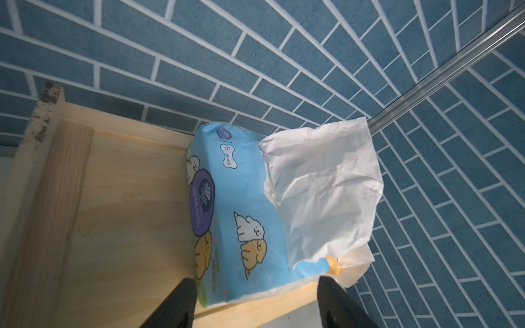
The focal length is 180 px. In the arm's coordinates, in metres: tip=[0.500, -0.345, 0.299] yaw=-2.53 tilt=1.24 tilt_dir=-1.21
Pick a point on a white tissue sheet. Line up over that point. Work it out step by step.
White tissue sheet: pixel (323, 183)
Where the gripper would land: (234, 287)
Offset right in the image ~ 0.054 m
Offset up in the image ~ 0.071 m
Image right, in the arm's axes = (cos(yaw), sin(yaw)) = (cos(-2.53), sin(-2.53)) = (-0.819, -0.574)
Image up, in the arm's axes = (-sin(yaw), cos(yaw)) = (0.574, -0.819)
Move = offset right * image right + offset up * image up = 0.054 * (-0.819, -0.574) + 0.071 * (0.574, -0.819) = (-0.003, -0.089) m
Goal = tip + move = (0.500, -0.345) + (-0.003, -0.089) = (0.497, -0.434) m
Length of the move = sqrt((-0.003)**2 + (-0.089)**2) = 0.089 m
Lined up before the move (within 0.02 m)? 0.089 >= 0.02, so no
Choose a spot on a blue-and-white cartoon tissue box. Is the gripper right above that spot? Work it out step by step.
Blue-and-white cartoon tissue box: pixel (241, 255)
Where the gripper would land: (234, 287)
Offset right in the image ~ 0.001 m
Offset up in the image ~ 0.016 m
Image right, in the arm's axes = (cos(yaw), sin(yaw)) = (cos(-2.53), sin(-2.53)) = (-0.819, -0.574)
Image up, in the arm's axes = (-sin(yaw), cos(yaw)) = (0.574, -0.819)
Move = offset right * image right + offset up * image up = 0.001 * (-0.819, -0.574) + 0.016 * (0.574, -0.819) = (0.008, -0.014) m
Goal = tip + move = (0.500, -0.345) + (0.008, -0.014) = (0.508, -0.359) m
Length of the move = sqrt(0.008**2 + (-0.014)**2) = 0.016 m
Lined up (within 0.02 m)? 0.016 < 0.02, so yes
